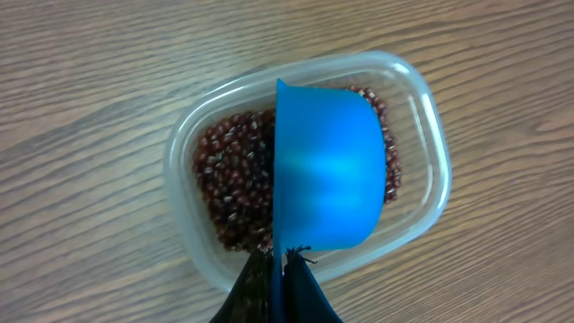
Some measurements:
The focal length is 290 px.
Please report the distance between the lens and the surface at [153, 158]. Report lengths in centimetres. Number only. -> 20.9
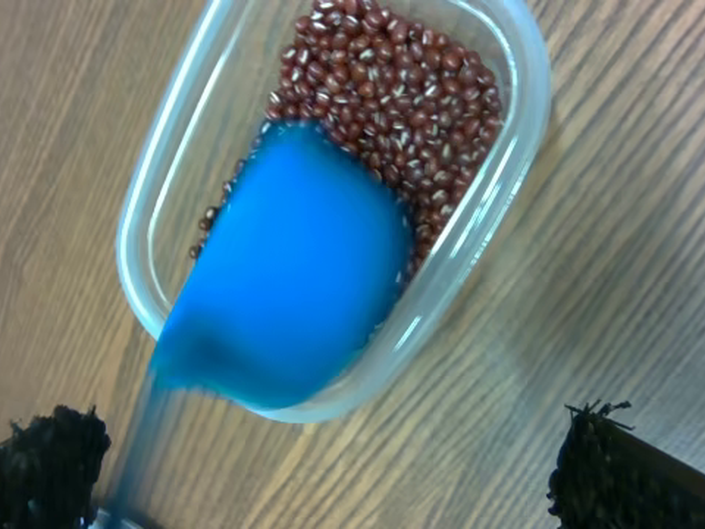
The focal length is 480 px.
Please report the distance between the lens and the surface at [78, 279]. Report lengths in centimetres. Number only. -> 27.6
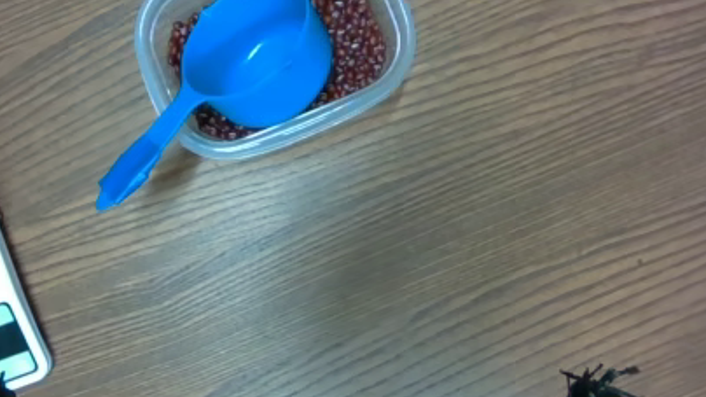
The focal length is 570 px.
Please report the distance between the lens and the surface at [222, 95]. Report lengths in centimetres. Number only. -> 31.9
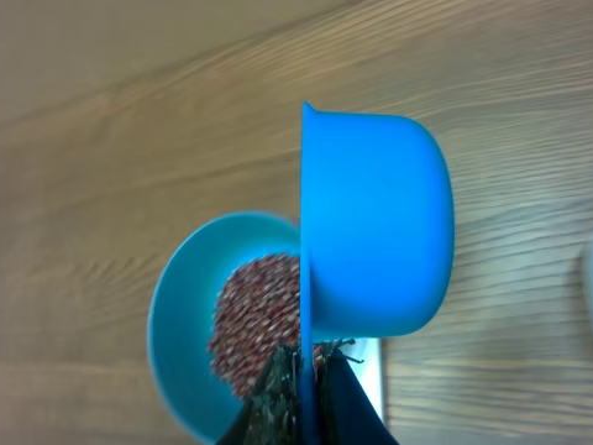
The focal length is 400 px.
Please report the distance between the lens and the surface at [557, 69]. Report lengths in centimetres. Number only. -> 32.7
